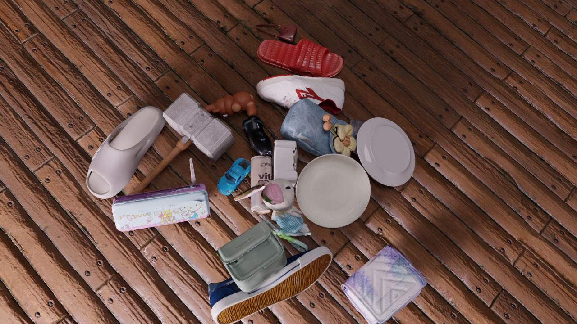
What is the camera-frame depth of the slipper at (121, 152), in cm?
100.1
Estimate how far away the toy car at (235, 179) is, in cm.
103.0
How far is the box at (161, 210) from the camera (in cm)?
95.7
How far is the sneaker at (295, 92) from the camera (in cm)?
110.3
